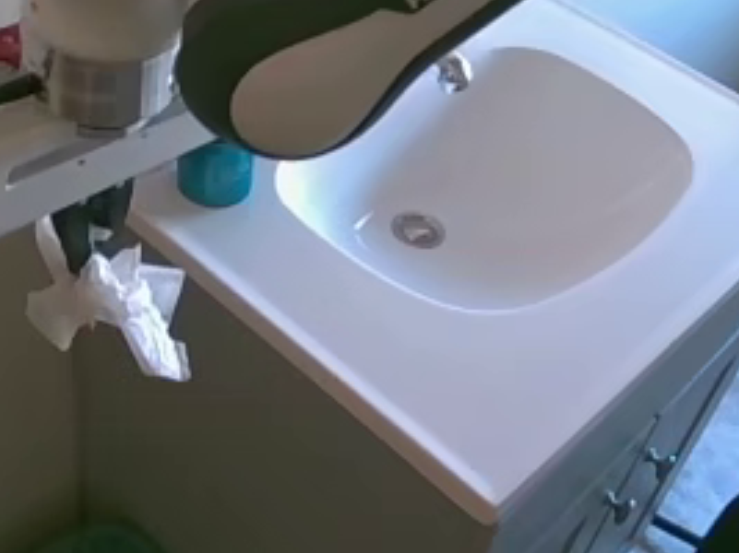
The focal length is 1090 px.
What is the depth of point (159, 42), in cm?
57.6
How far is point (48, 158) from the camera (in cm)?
62.1
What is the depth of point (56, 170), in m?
0.629
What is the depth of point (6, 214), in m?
0.624
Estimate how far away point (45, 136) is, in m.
0.602
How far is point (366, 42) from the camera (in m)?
0.479
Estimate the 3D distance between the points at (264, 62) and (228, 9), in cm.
2.8
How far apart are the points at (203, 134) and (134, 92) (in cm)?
12.1
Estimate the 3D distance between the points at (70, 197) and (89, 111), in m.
0.082
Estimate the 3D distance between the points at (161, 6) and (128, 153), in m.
0.129
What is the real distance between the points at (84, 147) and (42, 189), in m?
0.034
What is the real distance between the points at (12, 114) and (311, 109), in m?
0.195
